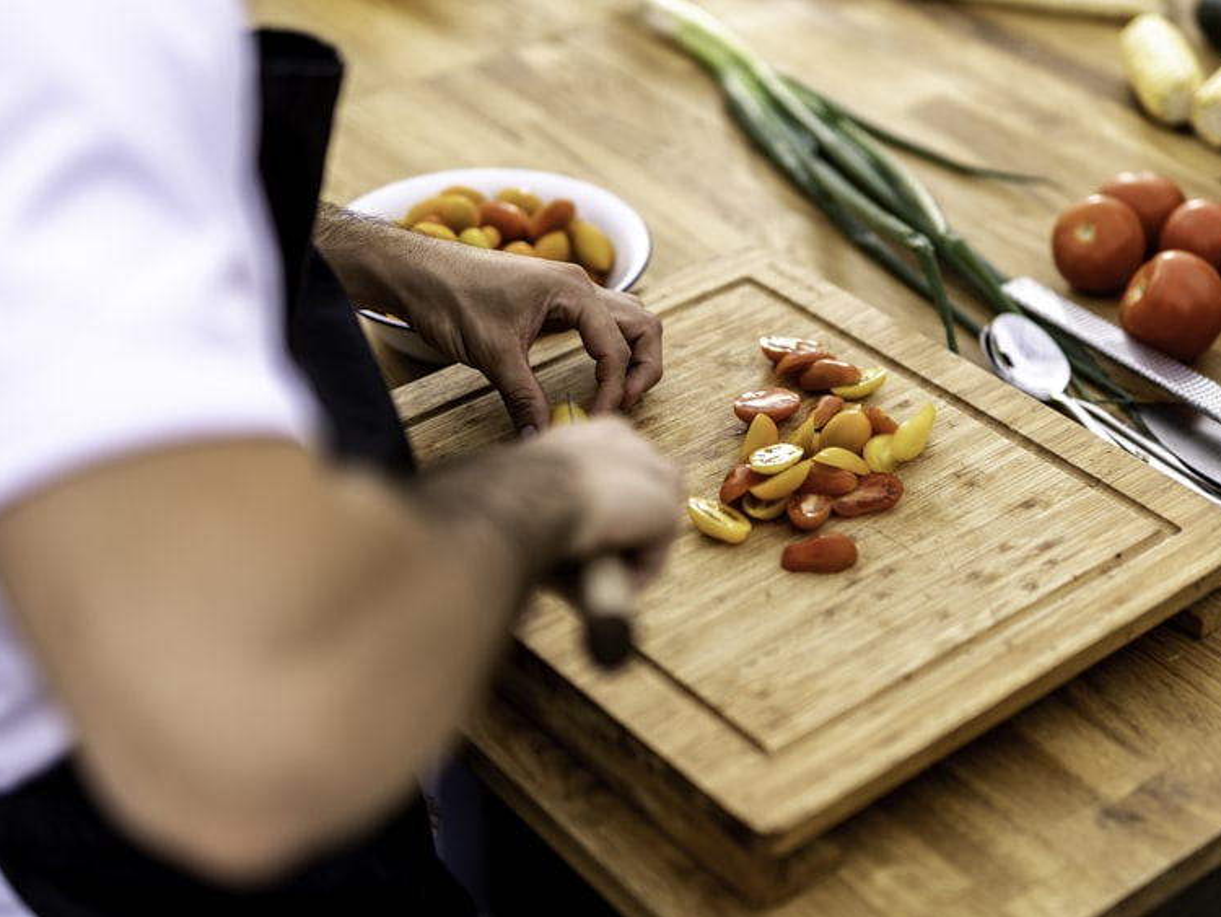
Prompt: I'd like the real length of the white bowl near (495,181), please.
Response: 0.18 m.

Prompt: Tell me the distance from the camera to the white bowl near (495,181).
Response: 1.62 m.

